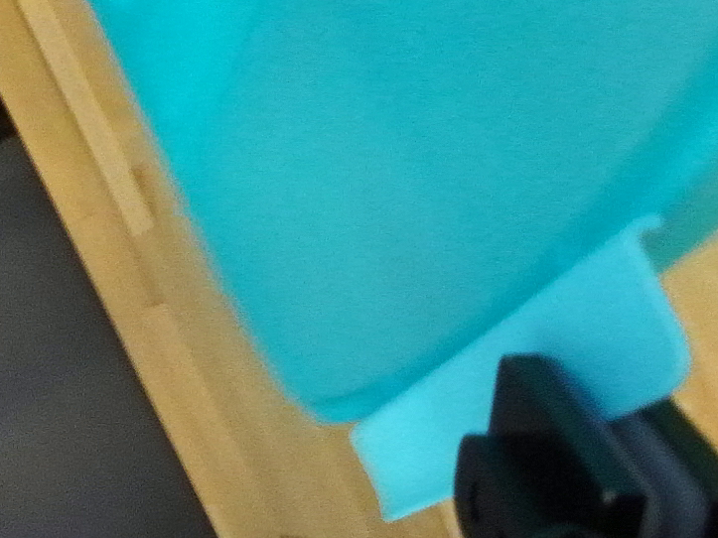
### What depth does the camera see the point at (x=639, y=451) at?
~139 mm

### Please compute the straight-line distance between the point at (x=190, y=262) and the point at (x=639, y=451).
~373 mm

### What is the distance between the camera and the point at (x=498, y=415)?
~149 mm

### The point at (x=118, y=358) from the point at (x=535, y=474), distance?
~626 mm

